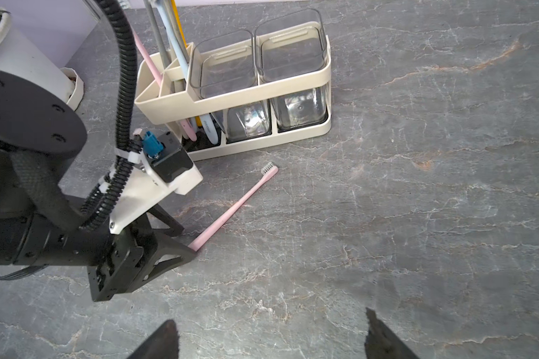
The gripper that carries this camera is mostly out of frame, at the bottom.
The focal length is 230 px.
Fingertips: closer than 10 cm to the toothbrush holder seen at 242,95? no
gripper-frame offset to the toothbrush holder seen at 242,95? left 3.4 cm / up 7.0 cm / forward 22.8 cm
